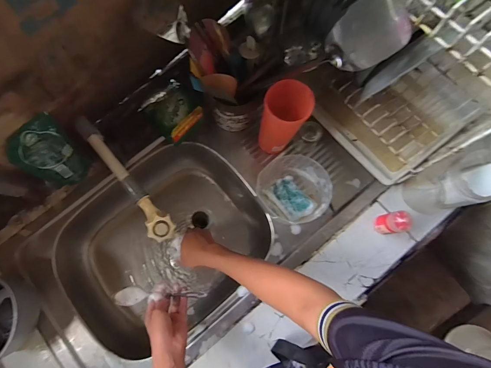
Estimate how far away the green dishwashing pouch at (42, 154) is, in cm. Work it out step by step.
Edges: (26, 122), (74, 184)
Physical span ≈ 16.7 cm
Span in pixels = √((74 − 26)² + (184 − 122)²) = 78 px
Focal length ≈ 290 px
Depth = focal length × physical span ÷ span in pixels = 290 × 16.7 ÷ 78 = 62.1 cm
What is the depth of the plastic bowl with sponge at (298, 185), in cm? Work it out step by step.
Edges: (256, 189), (332, 189)
Physical span ≈ 16.6 cm
Span in pixels = 332 − 256 = 76 px
Depth = focal length × physical span ÷ span in pixels = 290 × 16.6 ÷ 76 = 63.3 cm
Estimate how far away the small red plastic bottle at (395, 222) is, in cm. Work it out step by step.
Edges: (374, 226), (412, 219)
Physical span ≈ 7.8 cm
Span in pixels = √((412 − 374)² + (226 − 219)²) = 39 px
Depth = focal length × physical span ÷ span in pixels = 290 × 7.8 ÷ 39 = 58.0 cm
